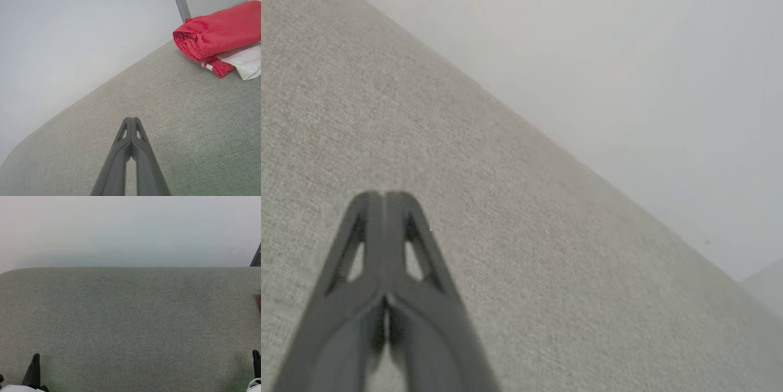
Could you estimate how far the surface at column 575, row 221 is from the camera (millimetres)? approx. 370 mm
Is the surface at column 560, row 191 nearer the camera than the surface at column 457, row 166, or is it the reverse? the surface at column 457, row 166
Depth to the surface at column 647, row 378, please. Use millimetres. approx. 325 mm
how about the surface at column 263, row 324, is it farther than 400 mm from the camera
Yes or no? no
